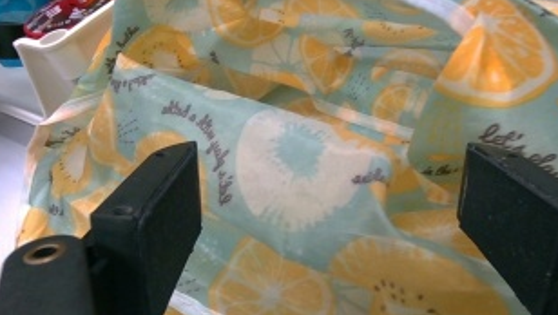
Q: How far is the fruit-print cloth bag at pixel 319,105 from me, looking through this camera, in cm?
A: Looks like 22.9cm.
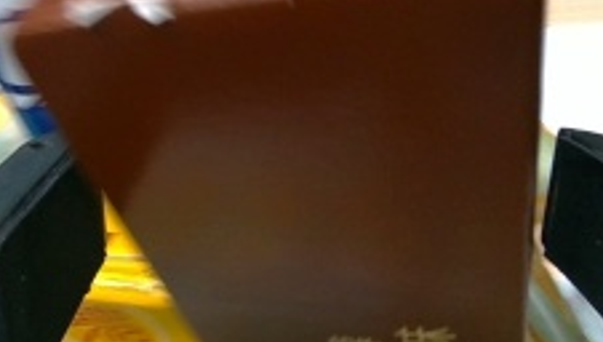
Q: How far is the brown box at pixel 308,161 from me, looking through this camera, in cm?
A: Looks like 6.4cm.
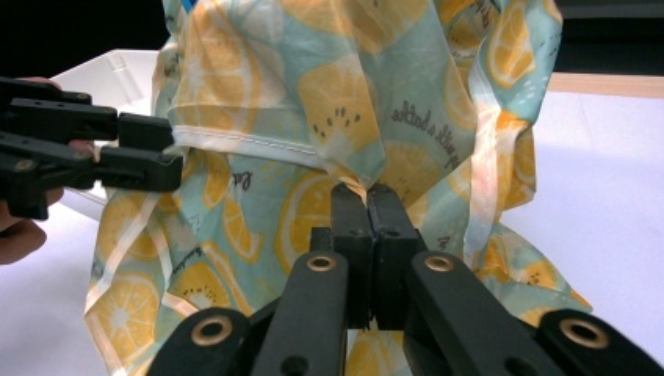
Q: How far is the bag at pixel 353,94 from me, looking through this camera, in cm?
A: Looks like 9.9cm.
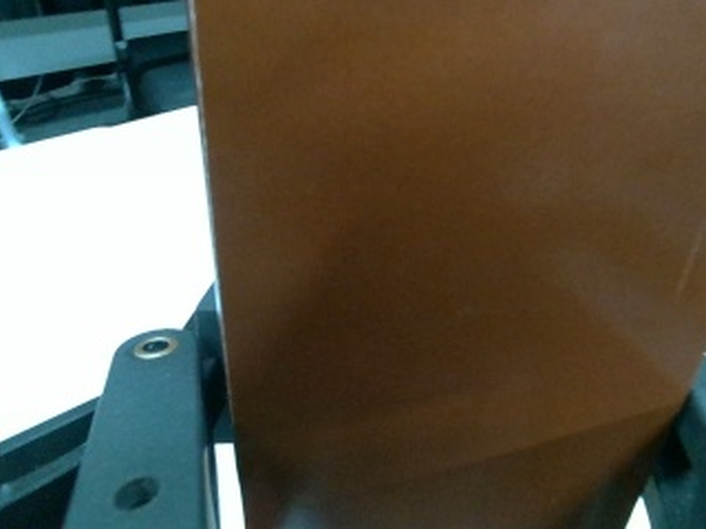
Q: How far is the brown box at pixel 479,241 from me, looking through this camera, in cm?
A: Looks like 5.5cm.
